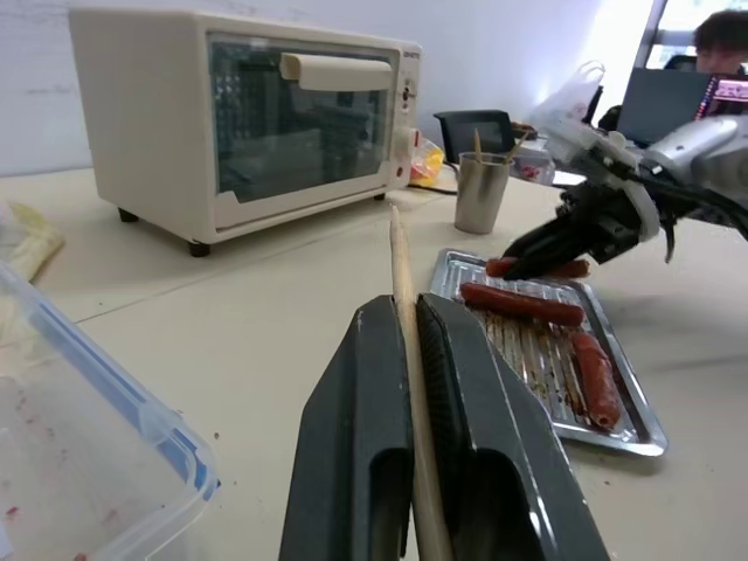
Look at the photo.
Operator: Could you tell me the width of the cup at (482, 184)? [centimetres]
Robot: 5.5 cm
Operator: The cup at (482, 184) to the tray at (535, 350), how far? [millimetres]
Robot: 271 mm
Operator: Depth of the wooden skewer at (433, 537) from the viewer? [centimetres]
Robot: 6.3 cm
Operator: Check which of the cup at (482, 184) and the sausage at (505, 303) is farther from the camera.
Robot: The cup
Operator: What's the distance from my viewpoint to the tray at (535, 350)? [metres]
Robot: 0.321 m
